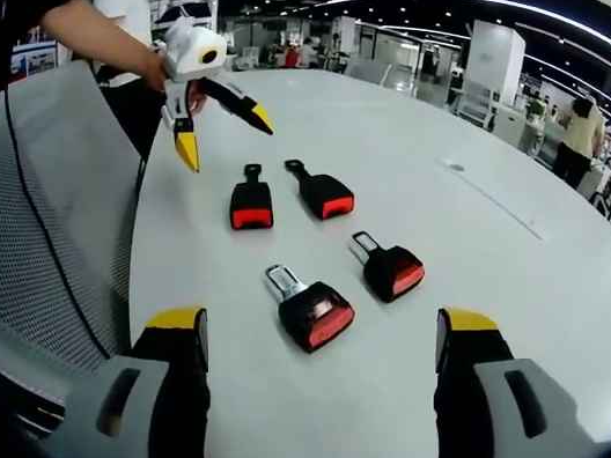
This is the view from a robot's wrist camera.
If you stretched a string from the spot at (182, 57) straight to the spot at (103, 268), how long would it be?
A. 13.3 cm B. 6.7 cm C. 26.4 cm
C
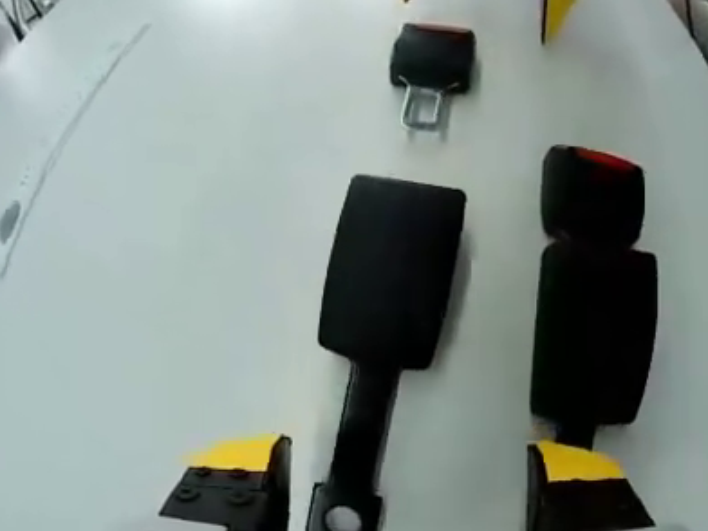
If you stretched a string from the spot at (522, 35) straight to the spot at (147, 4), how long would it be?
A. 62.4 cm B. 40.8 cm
B
